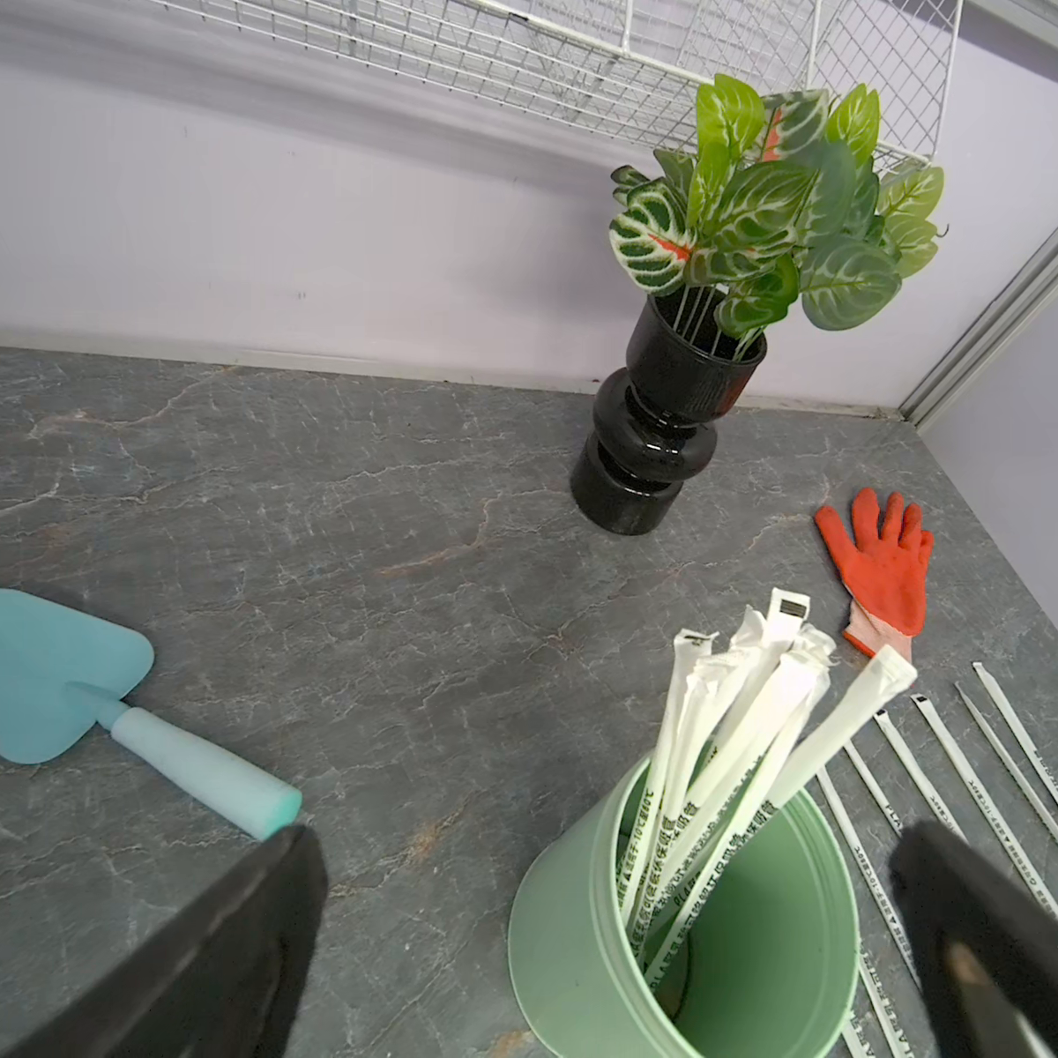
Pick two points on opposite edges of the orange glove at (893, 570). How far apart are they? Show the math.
True size ≈ 15.1 cm
Endpoints: (858, 494), (921, 630)
Size in the image = √((921 - 858)² + (630 - 494)²) = 150 px
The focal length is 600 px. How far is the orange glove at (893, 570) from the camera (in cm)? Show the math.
Depth = focal length · true size / size in the image = 600 · 15.1 / 150 = 60.4 cm
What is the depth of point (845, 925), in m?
0.230
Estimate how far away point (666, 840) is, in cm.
24.5
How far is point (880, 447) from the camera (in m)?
0.756
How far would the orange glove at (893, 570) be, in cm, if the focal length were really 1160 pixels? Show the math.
Depth = focal length · true size / size in the image = 1160 · 15.1 / 150 = 116.8 cm
